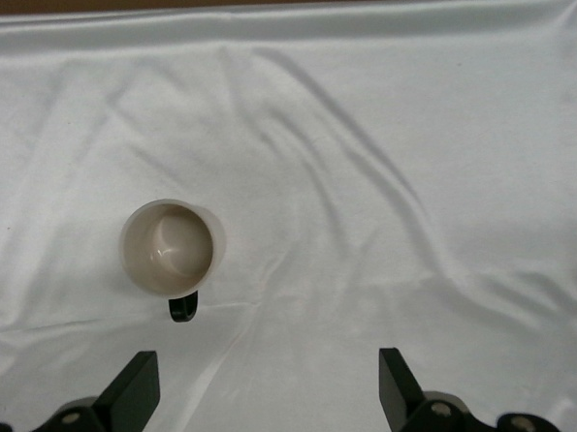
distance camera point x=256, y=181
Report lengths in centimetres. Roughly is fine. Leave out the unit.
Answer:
44
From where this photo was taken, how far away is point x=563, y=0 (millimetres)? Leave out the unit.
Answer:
438
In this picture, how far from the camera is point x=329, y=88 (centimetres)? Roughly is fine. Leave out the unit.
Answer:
44
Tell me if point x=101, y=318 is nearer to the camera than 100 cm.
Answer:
yes
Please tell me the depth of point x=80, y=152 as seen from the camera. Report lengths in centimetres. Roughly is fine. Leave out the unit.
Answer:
44
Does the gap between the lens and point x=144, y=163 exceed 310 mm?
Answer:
yes
